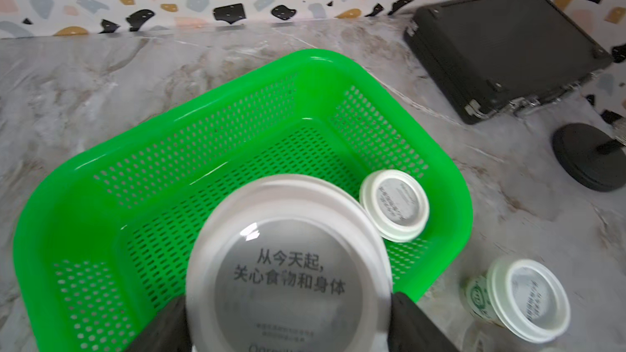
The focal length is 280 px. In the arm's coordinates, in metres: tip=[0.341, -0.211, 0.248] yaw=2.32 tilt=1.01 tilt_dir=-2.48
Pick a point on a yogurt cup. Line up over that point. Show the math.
Yogurt cup: pixel (287, 291)
Going straight down, the gripper lands at: (289, 307)
Error right in the picture ≈ -0.002 m
Error up in the picture ≈ 0.003 m
Picture right, in the arm's axes = (cos(yaw), sin(yaw)) = (cos(2.32), sin(2.32)) = (-0.681, 0.732)
Picture up, in the arm's axes = (-sin(yaw), cos(yaw)) = (-0.732, -0.681)
Move = error right × picture right + error up × picture up = -0.002 × (-0.681, 0.732) + 0.003 × (-0.732, -0.681) = (-0.001, -0.004) m
New position = tip + move = (0.341, -0.211) + (-0.001, -0.004) = (0.340, -0.215) m
Distance to move = √((-0.001)² + (-0.004)²) = 0.004 m
Lined up before the move (within 0.02 m)? 0.004 < 0.02, so yes
